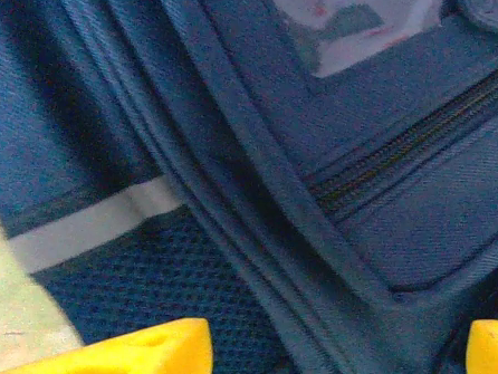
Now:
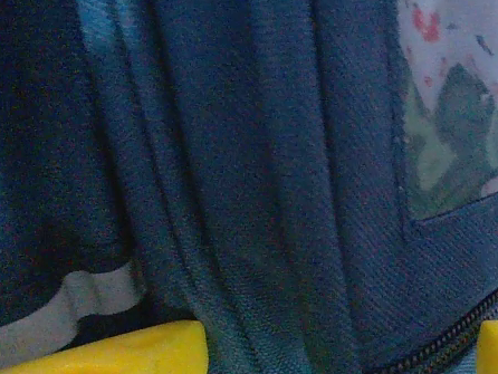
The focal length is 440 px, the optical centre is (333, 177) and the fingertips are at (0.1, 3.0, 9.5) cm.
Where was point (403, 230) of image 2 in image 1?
[309, 87]
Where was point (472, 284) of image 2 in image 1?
[392, 113]
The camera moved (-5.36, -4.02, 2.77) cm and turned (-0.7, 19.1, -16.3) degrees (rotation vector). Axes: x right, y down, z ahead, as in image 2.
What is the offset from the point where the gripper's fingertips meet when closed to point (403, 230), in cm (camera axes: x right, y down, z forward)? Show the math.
Same point in image 1: (309, 87)
Lens distortion: small
With the camera's turn undone = (309, 87) rotated by (0.7, -19.1, 16.3) degrees = (185, 50)
Shift in x = 185 − 403 = -218 px
Pixels from centre = 185 − 333 = -148 px
Depth = (focal length × move right − pixels from centre × move ahead) / shift = (440 × (-5.36) − (-148) × 2.77) / (-218) = (-2358.4 − (-409.96)) / (-218) = -1948.44 / (-218) = 8.9 cm
Right of the camera = (x − centre x) × depth / focal length = (403 − 333) × 8.9 / 440 = 1.4 cm
Down from the camera = (y − centre y) × depth / focal length = (230 − 177) × 8.9 / 440 = 1.1 cm
Offset = (right, down, depth) − fingertips = (1.4, 1.1, 8.9) − (0.1, 3.0, 9.5) = (1.3, -1.9, -0.6) cm
Would the fingertips close on that exact spot? no
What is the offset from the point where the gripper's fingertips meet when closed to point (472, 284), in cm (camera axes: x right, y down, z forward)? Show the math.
Same point in image 1: (392, 113)
Lens distortion: small
With the camera's turn undone = (392, 113) rotated by (0.7, -19.1, 16.3) degrees = (262, 106)
Shift in x = 262 − 472 = -210 px
Pixels from centre = 262 − 333 = -71 px
Depth = (focal length × move right − pixels from centre × move ahead) / shift = (440 × (-5.36) − (-71) × 2.77) / (-210) = (-2358.4 − (-196.67)) / (-210) = -2161.73 / (-210) = 10.3 cm
Right of the camera = (x − centre x) × depth / focal length = (472 − 333) × 10.3 / 440 = 3.3 cm
Down from the camera = (y − centre y) × depth / focal length = (284 − 177) × 10.3 / 440 = 2.5 cm
Offset = (right, down, depth) − fingertips = (3.3, 2.5, 10.3) − (0.1, 3.0, 9.5) = (3.2, -0.5, 0.8) cm
Would the fingertips close on that exact spot? maybe
